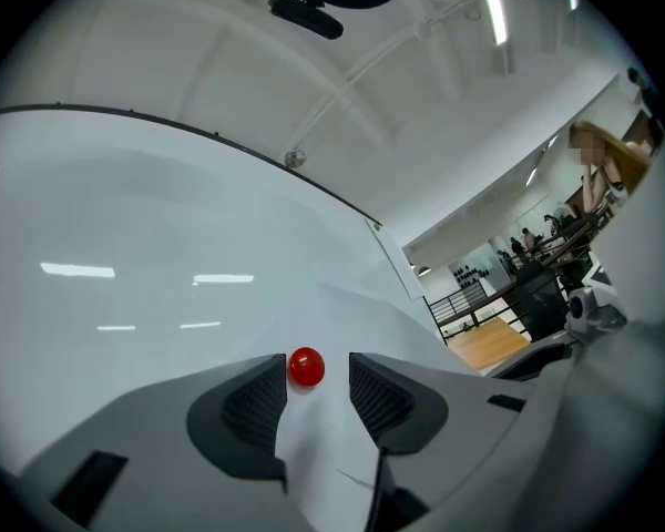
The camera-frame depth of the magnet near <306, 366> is 110 mm.
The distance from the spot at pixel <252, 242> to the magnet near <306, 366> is 121 mm.
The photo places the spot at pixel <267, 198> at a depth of 210 mm.
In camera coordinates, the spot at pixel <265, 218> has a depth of 184 mm.
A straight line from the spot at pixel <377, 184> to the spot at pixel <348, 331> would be 2714 mm long.
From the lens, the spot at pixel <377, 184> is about 2436 mm away.
